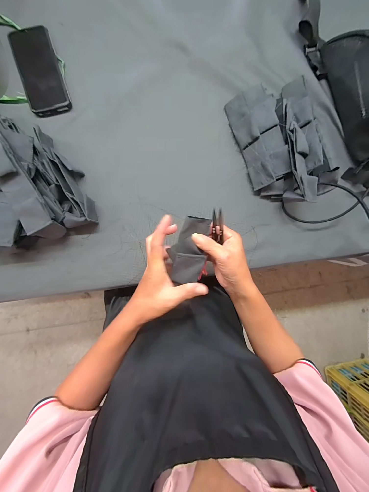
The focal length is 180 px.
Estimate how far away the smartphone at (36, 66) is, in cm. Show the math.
Opposite edges: (25, 28), (53, 116)
Physical span across the view ≈ 18.4 cm
Span in pixels = √((53 - 25)² + (116 - 28)²) = 92 px
Depth = focal length · physical span / span in pixels = 180 · 18.4 / 92 = 36.0 cm
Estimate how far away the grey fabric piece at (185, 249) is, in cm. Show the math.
Opposite edges: (192, 216), (183, 284)
Physical span across the view ≈ 10.1 cm
Span in pixels = √((192 - 183)² + (284 - 216)²) = 69 px
Depth = focal length · physical span / span in pixels = 180 · 10.1 / 69 = 26.3 cm
